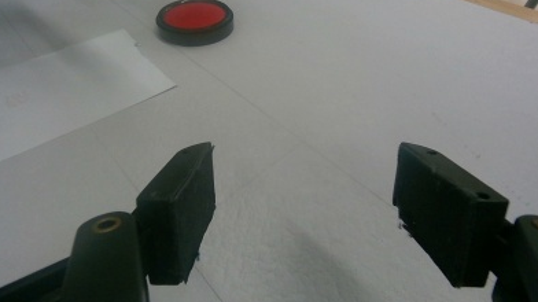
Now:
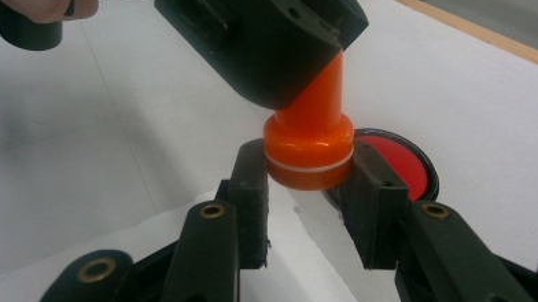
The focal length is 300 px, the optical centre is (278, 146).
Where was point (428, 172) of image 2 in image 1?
[226, 11]
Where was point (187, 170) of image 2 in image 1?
[60, 37]
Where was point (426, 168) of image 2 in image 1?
[224, 9]
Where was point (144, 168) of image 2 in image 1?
[27, 38]
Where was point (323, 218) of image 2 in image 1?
[154, 47]
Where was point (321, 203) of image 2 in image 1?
[155, 41]
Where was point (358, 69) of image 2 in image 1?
out of view
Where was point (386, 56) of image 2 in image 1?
out of view
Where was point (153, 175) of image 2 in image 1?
[33, 41]
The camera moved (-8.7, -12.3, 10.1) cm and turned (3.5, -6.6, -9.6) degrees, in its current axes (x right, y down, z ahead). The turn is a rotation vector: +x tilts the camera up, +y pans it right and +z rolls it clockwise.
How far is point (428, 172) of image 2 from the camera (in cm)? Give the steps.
Match in image 1: (226, 11)
Lens distortion: small
Corrected for the turn = (226, 11) rotated by (-3.5, 6.6, 9.6) degrees = (283, 30)
Shift in x = 283 - 428 = -145 px
Pixels from centre = 283 - 278 = 5 px
Depth = (focal length × move right - pixels from centre × move ahead) / shift = (300 × (-8.7) - 5 × 10.1) / (-145) = (-2610 - 50.5) / (-145) = -2660.5 / (-145) = 18.3 cm
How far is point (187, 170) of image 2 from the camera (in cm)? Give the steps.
Match in image 1: (60, 37)
Lens distortion: small
Corrected for the turn = (60, 37) rotated by (-3.5, 6.6, 9.6) degrees = (130, 35)
Shift in y = 35 - 170 = -135 px
Pixels from centre = 35 - 146 = -111 px
Depth = (focal length × move down - pixels from centre × move ahead) / shift = (300 × (-12.3) - (-111) × 10.1) / (-135) = (-3690 - (-1121.1)) / (-135) = -2568.9 / (-135) = 19.0 cm
